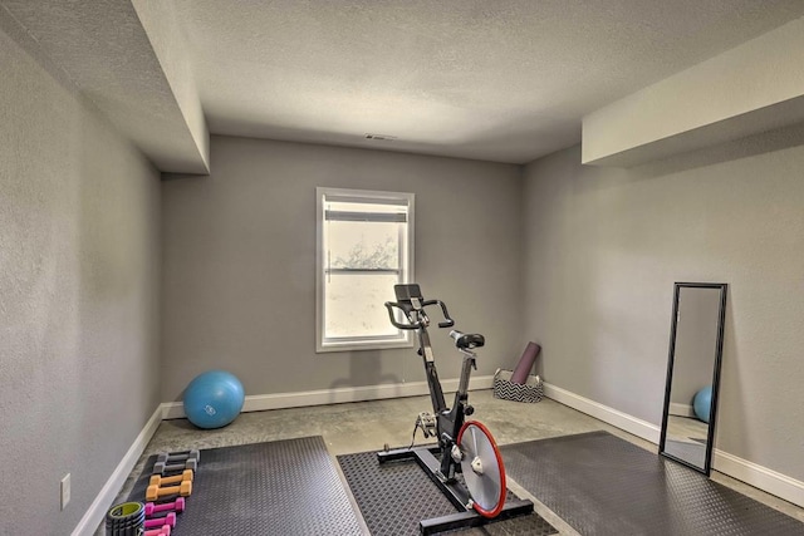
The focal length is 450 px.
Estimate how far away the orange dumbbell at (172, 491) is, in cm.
257.6
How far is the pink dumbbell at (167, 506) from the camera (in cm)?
243.2
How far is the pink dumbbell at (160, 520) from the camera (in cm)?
227.1
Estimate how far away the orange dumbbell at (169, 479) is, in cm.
269.7
